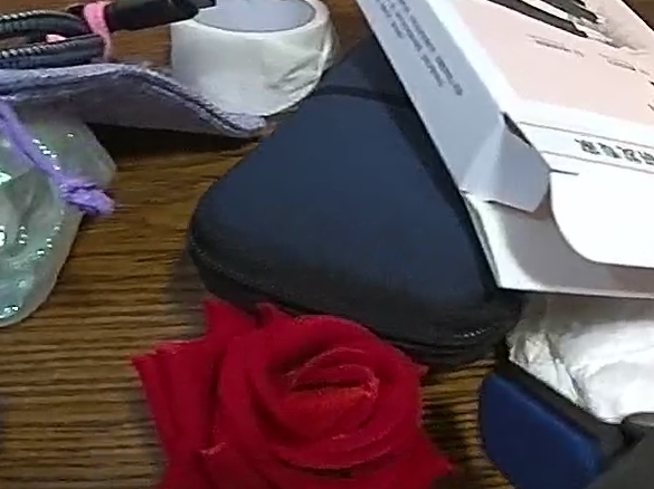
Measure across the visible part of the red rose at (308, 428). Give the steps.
True size ~ 4.8 cm
Edge pixels: (156, 442), (424, 419)
Size in pixels = sqrt((424 - 156)**2 + (442 - 419)**2) = 269 px
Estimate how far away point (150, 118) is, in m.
0.227
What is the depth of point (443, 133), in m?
0.173
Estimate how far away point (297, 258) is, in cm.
15.7
